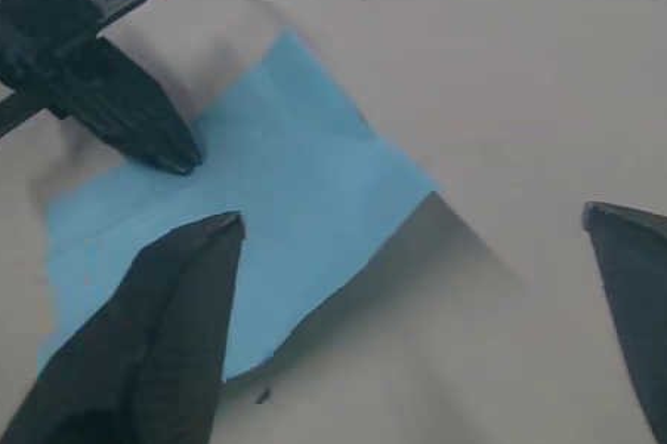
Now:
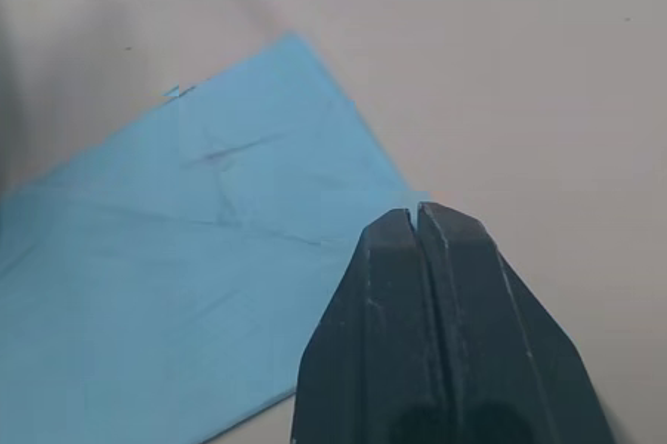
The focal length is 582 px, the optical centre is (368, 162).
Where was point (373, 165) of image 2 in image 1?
[382, 108]
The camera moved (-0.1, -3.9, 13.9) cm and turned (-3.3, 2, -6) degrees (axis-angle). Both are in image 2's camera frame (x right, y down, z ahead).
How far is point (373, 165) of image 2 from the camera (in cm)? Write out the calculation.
Same point in image 1: (382, 108)
Lens distortion: small
Corrected for the turn = (382, 108) rotated by (3.3, -2, 6) degrees = (369, 75)
Shift in y = 75 - 165 = -90 px
Pixels from centre = 75 - 162 = -87 px
Depth = (focal length · move down - pixels from centre · move ahead) / shift = (582 · (-3.9) - (-87) · 13.9) / (-90) = (-2269.8 - (-1209.3)) / (-90) = -1060.5 / (-90) = 11.8 cm
